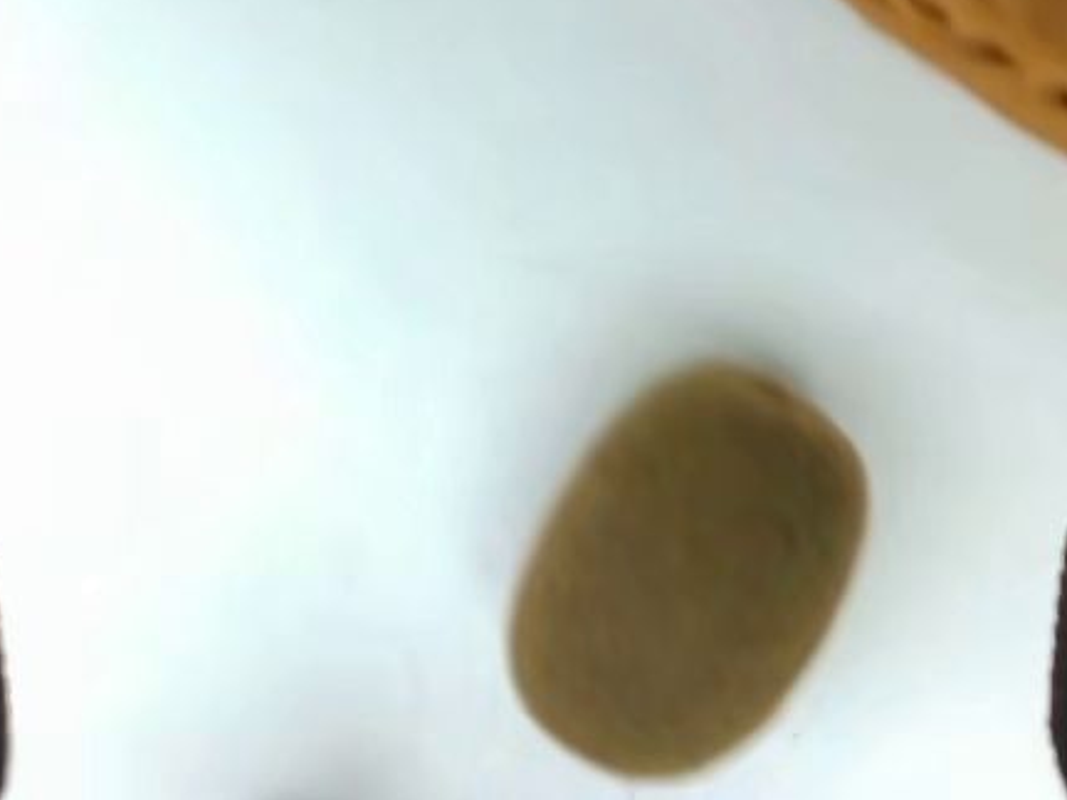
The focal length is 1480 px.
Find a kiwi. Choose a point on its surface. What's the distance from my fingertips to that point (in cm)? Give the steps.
Where the fingertips would meet: at (529, 611), depth ≈ 12.0 cm
Kiwi: at (687, 566), depth ≈ 27.8 cm
Forward = object depth − fingertip depth = 27.8 − 12.0 = 15.8 cm
Right of the fingertips ≈ 3.6 cm
Down from the fingertips ≈ 3.2 cm
Total distance = √(forward² + right² + down²) = √(15.8² + 3.6² + 3.2²) = 16.5 cm
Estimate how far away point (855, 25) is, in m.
0.310
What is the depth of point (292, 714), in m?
0.318
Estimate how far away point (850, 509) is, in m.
0.284
